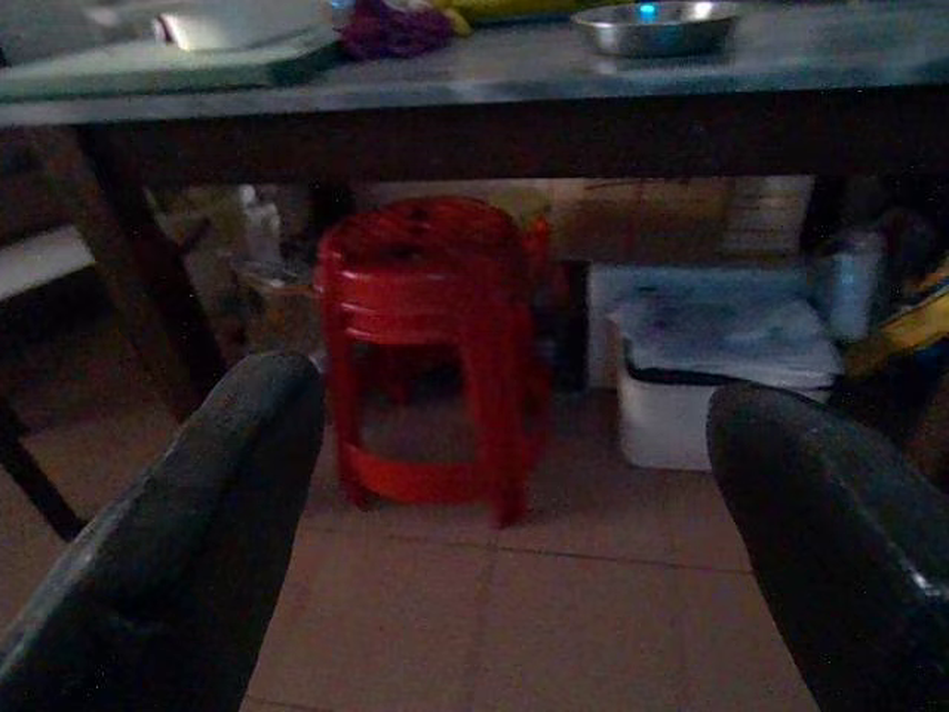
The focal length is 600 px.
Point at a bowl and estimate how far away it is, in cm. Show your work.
Position in the image: (641, 28)
Opposite edges: (582, 29), (731, 29)
Size in the image = 731 - 582 = 149 px
Actual size ≈ 12.9 cm
Distance = focal length × actual size / size in the image = 600 × 12.9 / 149 = 51.9 cm
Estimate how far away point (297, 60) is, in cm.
55.6
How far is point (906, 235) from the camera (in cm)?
97.2
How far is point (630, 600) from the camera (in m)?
0.89
